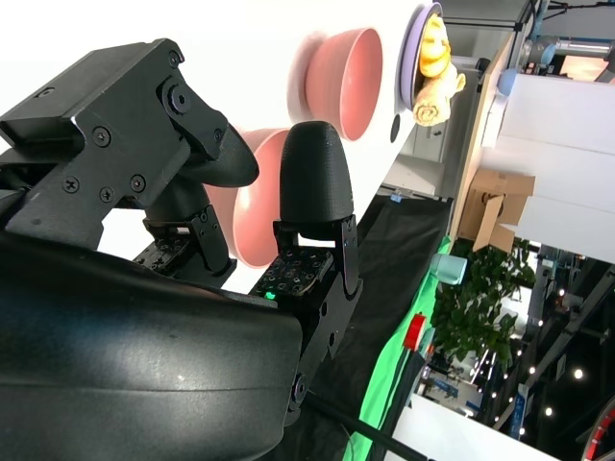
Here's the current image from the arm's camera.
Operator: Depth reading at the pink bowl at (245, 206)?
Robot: 35.9 centimeters
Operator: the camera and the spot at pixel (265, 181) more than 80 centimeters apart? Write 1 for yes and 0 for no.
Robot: 0
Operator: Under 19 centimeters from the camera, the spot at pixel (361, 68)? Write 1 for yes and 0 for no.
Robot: 0
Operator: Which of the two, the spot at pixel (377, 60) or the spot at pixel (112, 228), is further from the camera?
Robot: the spot at pixel (377, 60)
